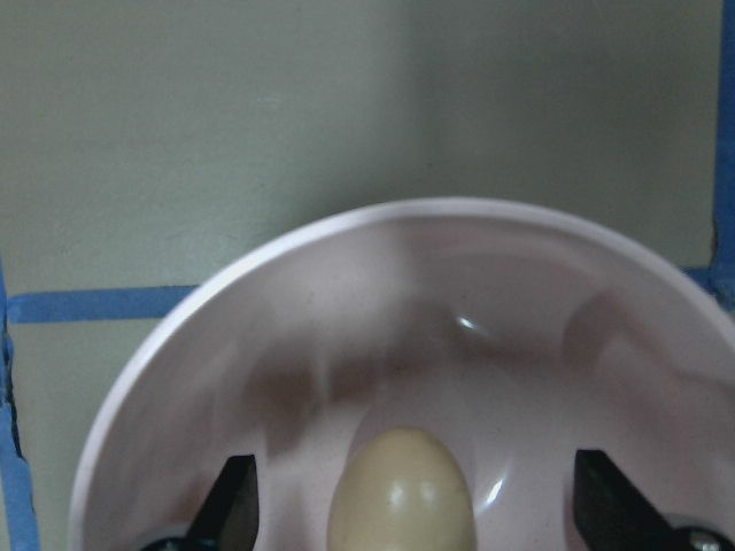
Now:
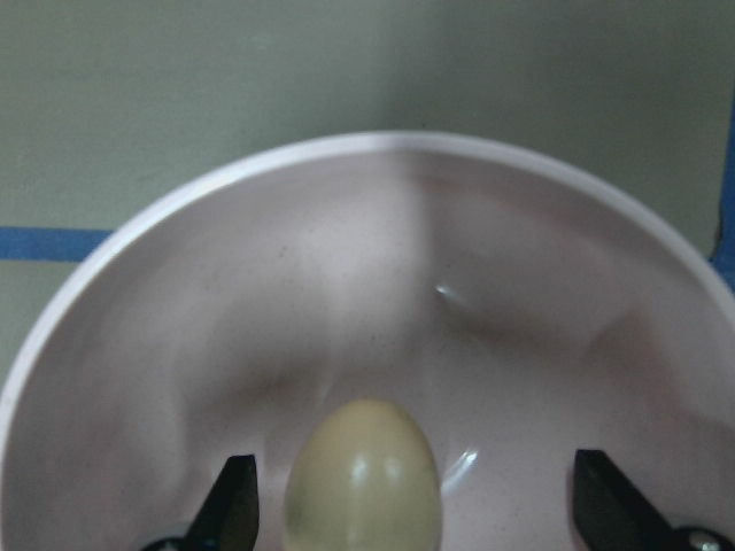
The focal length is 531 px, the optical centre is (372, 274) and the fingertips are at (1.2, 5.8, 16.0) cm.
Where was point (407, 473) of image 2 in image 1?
[441, 495]
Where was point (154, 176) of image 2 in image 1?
[182, 233]
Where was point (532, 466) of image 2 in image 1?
[558, 479]
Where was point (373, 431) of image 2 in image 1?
[407, 458]
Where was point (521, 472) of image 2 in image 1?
[549, 485]
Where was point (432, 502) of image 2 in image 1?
[466, 520]
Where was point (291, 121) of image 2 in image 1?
[305, 172]
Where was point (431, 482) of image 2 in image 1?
[463, 502]
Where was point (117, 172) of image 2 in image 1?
[147, 233]
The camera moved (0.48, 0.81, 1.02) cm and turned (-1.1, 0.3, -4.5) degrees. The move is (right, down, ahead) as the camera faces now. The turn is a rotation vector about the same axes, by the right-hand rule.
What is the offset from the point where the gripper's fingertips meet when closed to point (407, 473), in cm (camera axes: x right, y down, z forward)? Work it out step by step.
Match in image 1: (441, 495)
Lens distortion: small, but there's too little parallax to triangulate reliably
Depth by eye: about 13.9 cm
Right of the camera = (x - centre x) * depth / focal length = (407 - 372) * 13.9 / 531 = 0.9 cm
Down from the camera = (y - centre y) * depth / focal length = (473 - 274) * 13.9 / 531 = 5.2 cm
From the fingertips = (right, down, depth) - fingertips = (0.9, 5.2, 13.9) - (1.2, 5.8, 16.0) = (-0.3, -0.6, -2.1) cm
Would closing now pinch that exact spot? yes
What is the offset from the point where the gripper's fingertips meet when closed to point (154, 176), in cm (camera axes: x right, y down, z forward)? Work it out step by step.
Match in image 1: (182, 233)
Lens distortion: small
Corrected for the turn = (182, 233) rotated by (1.1, -0.3, 4.5) degrees = (183, 208)
Parallax in y = 208 - 176 = 32 px
Pixels from centre = 208 - 274 = -66 px
Depth = (focal length * move down - pixels from centre * move ahead) / parallax = (531 * 0.81 - (-66) * 1.02) / 32 = (430.11 - (-67.32)) / 32 = 497.43 / 32 = 15.5 cm
Right of the camera = (x - centre x) * depth / focal length = (154 - 372) * 15.5 / 531 = -6.4 cm
Down from the camera = (y - centre y) * depth / focal length = (176 - 274) * 15.5 / 531 = -2.9 cm
From the fingertips = (right, down, depth) - fingertips = (-6.4, -2.9, 15.5) - (1.2, 5.8, 16.0) = (-7.6, -8.7, -0.5) cm
Would closing now pinch that exact spot? no
